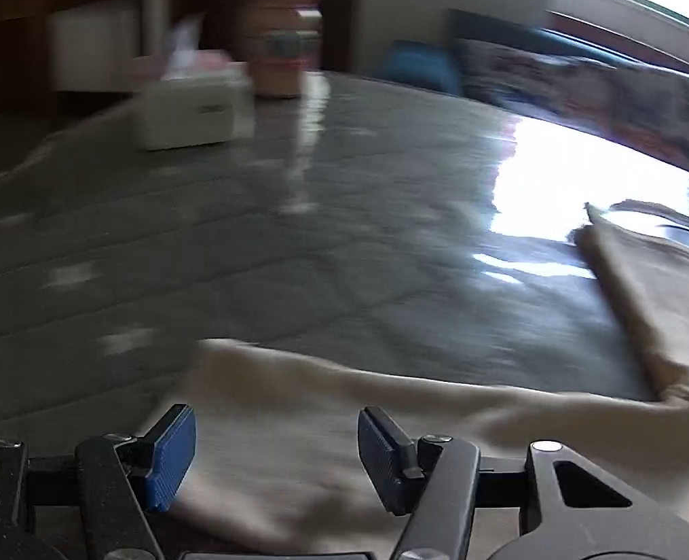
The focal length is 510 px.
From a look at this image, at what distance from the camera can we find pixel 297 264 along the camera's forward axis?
26.7cm

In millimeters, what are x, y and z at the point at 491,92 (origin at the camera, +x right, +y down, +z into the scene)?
(529, -653, 1643)

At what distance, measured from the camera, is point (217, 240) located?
0.903 feet

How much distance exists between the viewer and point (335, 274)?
0.864 feet

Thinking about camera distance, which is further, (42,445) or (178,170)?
(178,170)

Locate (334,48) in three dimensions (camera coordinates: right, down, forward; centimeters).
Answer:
(-2.1, -98.4, 199.8)

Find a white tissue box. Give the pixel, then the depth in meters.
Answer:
(193,109), 0.359 meters

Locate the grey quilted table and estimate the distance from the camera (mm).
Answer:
(206,251), 265 mm

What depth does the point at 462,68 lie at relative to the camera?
66.68 inches

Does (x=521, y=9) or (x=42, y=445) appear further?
(x=521, y=9)

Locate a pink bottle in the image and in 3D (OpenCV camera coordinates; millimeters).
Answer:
[281,33], at (-58, -252, 470)

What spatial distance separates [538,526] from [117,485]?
7.0 cm

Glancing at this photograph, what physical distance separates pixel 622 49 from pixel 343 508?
8.269 feet

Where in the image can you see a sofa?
(613, 100)

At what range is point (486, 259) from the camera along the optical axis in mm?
298

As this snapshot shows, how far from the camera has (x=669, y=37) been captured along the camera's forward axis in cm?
206.5

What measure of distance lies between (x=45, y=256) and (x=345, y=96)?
40.2 cm

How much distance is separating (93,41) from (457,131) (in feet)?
7.31

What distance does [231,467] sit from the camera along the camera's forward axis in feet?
0.51

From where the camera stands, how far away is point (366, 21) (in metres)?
1.86

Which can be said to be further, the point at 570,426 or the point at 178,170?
the point at 178,170
